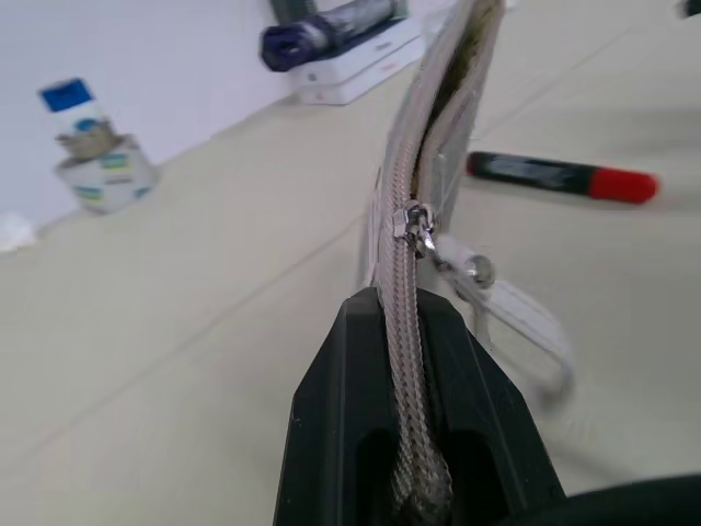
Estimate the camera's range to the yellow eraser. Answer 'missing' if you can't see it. missing
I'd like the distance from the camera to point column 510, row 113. Maybe 38.9 cm.
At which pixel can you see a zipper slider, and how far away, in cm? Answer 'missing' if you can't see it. column 414, row 225, 8.1 cm
